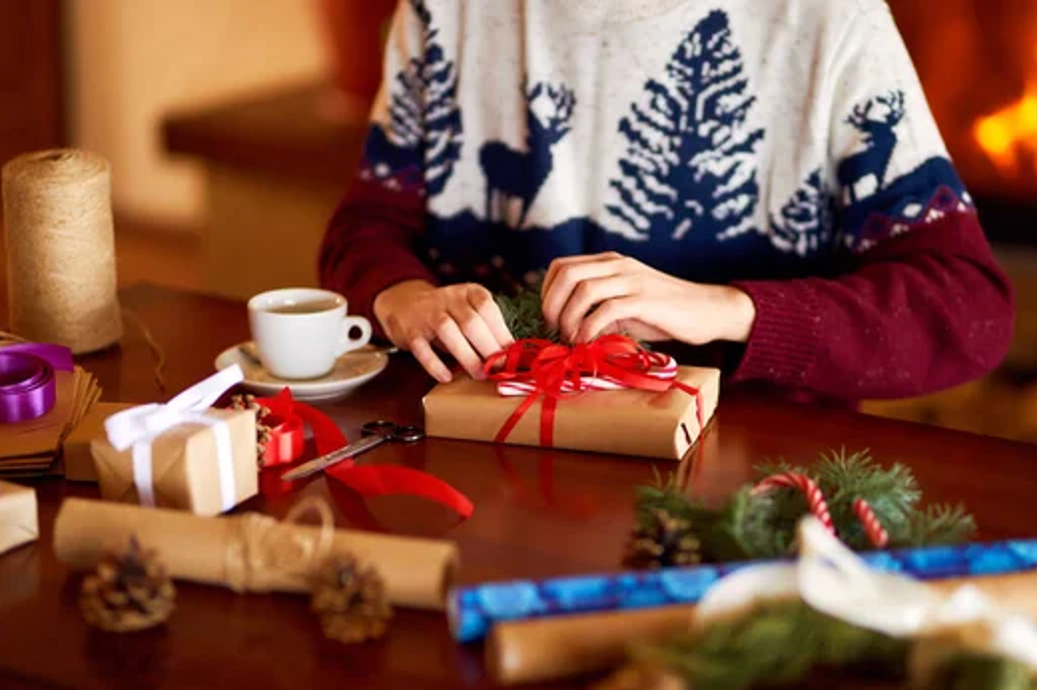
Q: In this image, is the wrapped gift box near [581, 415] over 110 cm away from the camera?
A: Yep
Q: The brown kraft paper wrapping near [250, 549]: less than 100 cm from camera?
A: Nope
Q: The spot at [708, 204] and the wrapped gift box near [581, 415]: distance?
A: 51 cm
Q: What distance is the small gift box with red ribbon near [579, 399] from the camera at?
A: 179 cm
